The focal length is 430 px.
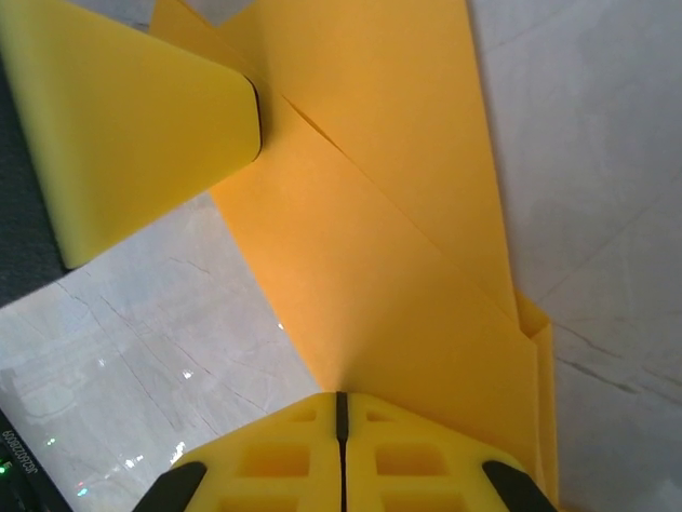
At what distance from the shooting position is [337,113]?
0.071 metres

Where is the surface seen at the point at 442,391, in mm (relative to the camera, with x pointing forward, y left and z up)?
(75, -18, -24)

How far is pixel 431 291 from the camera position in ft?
0.231

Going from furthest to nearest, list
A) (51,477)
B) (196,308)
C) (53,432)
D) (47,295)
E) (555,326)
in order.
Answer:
(51,477) > (53,432) > (47,295) > (196,308) > (555,326)

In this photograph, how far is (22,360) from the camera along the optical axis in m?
0.256

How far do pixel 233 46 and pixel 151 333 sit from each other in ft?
0.322

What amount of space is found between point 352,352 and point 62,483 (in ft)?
1.080

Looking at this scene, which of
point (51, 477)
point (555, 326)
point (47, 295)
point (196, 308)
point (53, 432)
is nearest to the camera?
point (555, 326)

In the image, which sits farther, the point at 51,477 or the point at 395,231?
the point at 51,477

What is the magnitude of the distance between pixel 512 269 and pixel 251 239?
0.056 m

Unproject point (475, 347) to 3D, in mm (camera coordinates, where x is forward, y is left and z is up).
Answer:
(69, -22, -15)

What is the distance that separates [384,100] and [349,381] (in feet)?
0.184

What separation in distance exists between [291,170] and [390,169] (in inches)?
0.84

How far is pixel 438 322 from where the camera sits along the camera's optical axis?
0.072 meters

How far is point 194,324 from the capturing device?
4.80 inches

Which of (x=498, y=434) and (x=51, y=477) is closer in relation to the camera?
(x=498, y=434)

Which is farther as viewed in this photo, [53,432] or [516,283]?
[53,432]

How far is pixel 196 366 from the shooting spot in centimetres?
12.9

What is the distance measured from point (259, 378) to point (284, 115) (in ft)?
0.223

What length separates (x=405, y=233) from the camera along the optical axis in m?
0.070

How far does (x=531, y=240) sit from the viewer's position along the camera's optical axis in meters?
0.060

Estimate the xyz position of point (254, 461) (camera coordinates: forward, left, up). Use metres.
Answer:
(0.069, 0.014, -0.034)

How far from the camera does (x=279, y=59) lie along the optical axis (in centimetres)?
7.5
